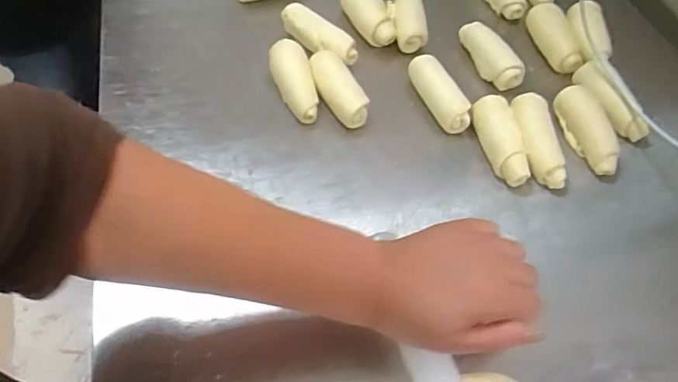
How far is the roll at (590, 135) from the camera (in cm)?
50.9
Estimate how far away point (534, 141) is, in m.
0.484
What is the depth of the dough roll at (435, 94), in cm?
52.2
